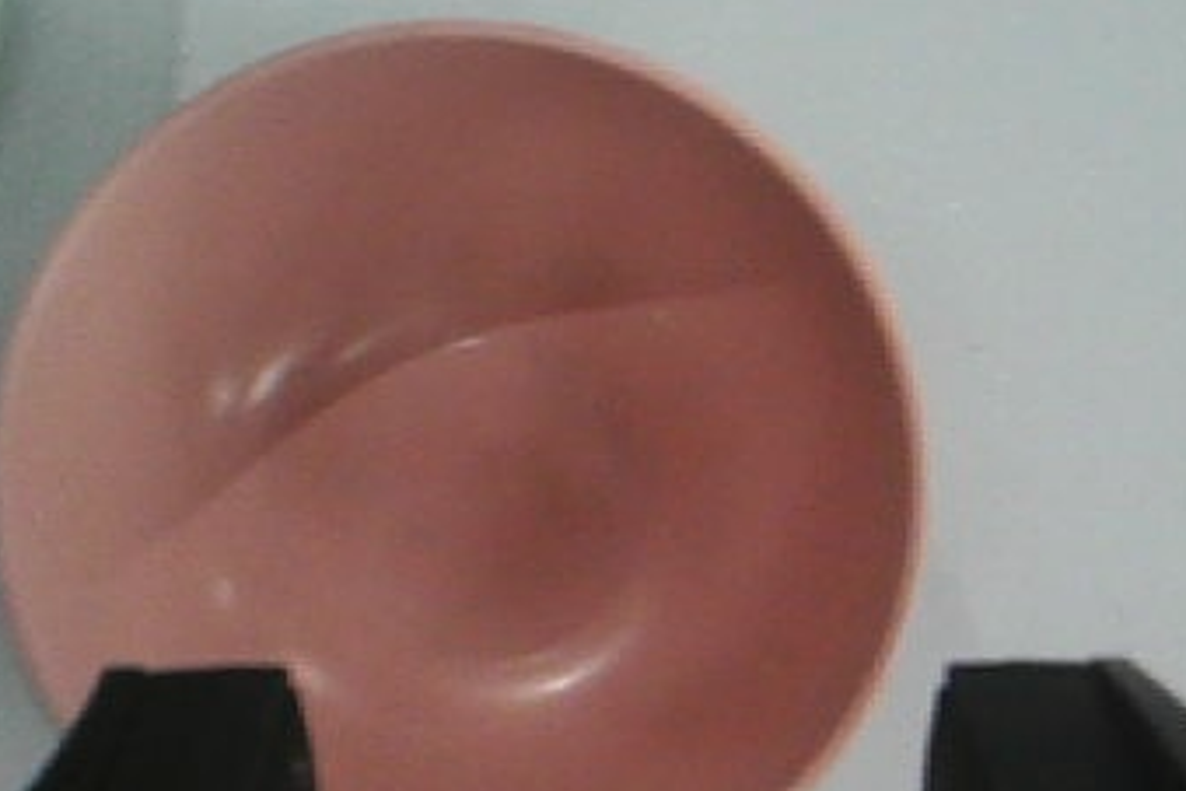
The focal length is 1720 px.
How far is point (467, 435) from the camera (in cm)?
29.0
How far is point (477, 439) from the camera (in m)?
0.29
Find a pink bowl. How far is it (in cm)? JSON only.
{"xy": [456, 386], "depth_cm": 29.2}
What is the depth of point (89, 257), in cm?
24.0
